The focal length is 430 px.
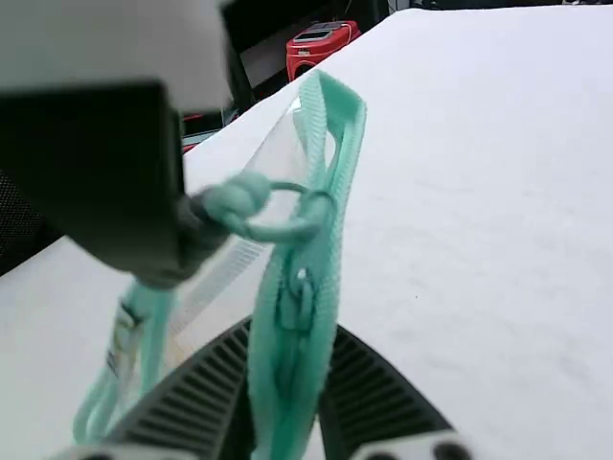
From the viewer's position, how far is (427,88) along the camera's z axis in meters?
0.40

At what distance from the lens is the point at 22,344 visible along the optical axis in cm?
34.7

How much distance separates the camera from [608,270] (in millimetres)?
217

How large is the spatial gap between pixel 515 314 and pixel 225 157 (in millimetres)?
319

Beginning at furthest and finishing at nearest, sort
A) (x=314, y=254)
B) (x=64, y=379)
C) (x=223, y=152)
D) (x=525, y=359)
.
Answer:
(x=223, y=152) → (x=64, y=379) → (x=525, y=359) → (x=314, y=254)

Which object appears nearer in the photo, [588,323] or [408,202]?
[588,323]

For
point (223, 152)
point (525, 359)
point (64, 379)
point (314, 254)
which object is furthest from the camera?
point (223, 152)

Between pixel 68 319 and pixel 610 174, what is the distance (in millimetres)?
396

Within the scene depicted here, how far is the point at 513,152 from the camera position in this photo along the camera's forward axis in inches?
11.86

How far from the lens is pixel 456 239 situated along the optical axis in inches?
10.47

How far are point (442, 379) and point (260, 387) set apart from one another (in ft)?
0.46

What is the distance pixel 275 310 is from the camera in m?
0.10

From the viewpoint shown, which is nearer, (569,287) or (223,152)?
(569,287)

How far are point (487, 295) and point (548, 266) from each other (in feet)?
0.12

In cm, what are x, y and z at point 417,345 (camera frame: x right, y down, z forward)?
(5.8, 5.8, 22.5)

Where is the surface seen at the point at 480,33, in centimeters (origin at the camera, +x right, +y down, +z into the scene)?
(17.8, -20.4, 44.1)

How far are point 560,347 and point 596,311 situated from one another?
0.085 ft

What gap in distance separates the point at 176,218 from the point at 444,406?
16.3 centimetres

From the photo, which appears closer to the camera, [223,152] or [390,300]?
[390,300]

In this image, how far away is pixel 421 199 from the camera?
0.30m

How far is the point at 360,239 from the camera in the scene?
29.6cm

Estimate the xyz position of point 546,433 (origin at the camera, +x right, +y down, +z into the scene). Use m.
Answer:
(0.099, 0.082, 0.177)

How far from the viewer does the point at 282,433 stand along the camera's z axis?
0.10 meters
